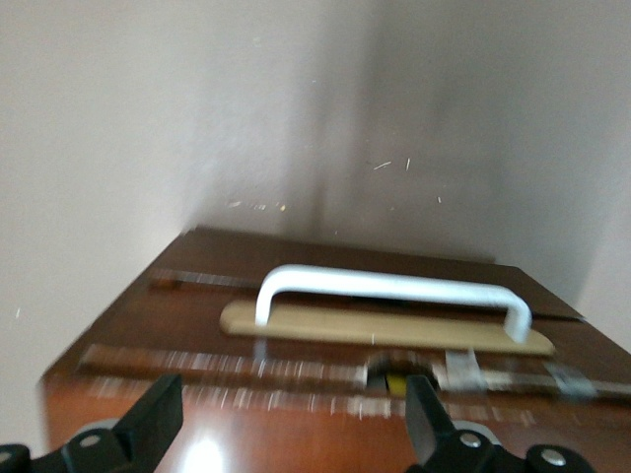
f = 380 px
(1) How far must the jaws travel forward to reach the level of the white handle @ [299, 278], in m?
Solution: 0.051 metres
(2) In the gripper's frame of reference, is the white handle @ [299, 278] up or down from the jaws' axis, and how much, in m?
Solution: 0.037 metres up
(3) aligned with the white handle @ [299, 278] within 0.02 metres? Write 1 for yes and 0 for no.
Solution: 0
